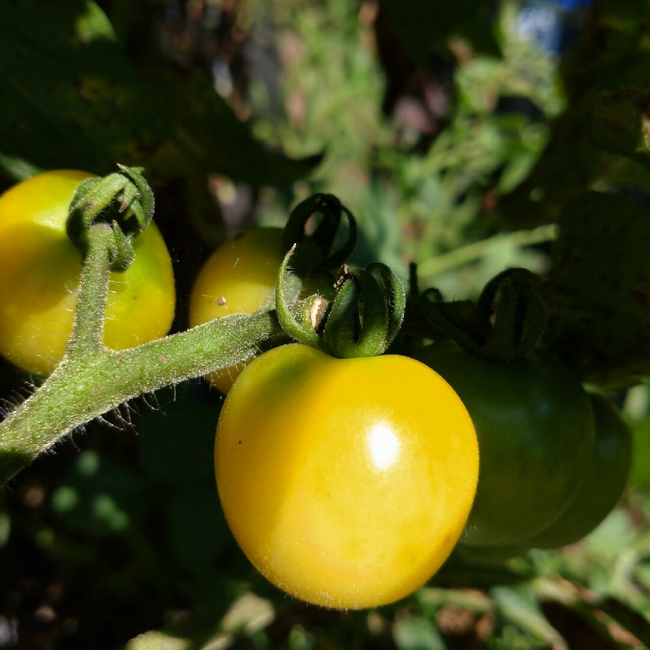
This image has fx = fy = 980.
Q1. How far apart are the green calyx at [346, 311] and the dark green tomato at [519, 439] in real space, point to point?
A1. Estimated: 33 mm.

